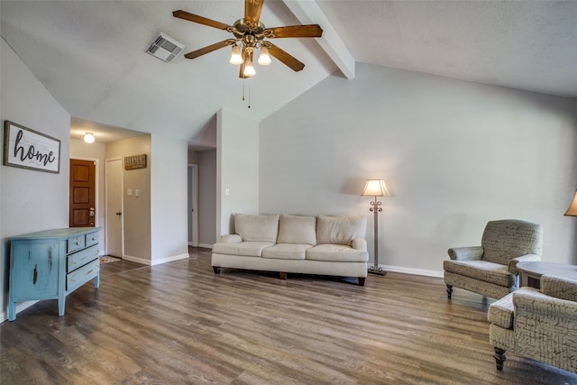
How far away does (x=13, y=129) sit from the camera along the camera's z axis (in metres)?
2.63

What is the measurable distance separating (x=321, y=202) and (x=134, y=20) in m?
3.56

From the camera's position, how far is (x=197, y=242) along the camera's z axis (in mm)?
6438

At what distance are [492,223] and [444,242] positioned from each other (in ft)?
2.35

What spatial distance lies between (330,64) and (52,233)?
4416mm

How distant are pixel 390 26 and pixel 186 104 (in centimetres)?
309

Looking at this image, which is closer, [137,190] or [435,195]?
[435,195]

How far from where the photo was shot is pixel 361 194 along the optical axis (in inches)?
176

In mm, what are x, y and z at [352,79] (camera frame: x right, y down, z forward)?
(1087, -1900, 4562)

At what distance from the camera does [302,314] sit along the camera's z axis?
2721 millimetres

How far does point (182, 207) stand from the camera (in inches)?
208

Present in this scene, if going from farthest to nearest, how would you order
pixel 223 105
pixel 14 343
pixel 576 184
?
pixel 223 105, pixel 576 184, pixel 14 343

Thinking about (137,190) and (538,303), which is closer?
(538,303)

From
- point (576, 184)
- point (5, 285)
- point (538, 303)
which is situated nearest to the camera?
point (538, 303)

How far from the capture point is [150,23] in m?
2.85

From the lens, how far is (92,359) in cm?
197

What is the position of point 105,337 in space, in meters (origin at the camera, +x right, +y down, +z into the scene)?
(-1.53, 1.21, 2.26)

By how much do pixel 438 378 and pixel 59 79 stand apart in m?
4.61

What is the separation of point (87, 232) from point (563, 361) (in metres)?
4.31

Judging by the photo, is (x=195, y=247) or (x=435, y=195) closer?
(x=435, y=195)

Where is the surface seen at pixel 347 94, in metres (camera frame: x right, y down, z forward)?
(1.01, -1.68, 4.62)

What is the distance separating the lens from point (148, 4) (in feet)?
8.73

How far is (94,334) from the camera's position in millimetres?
2322
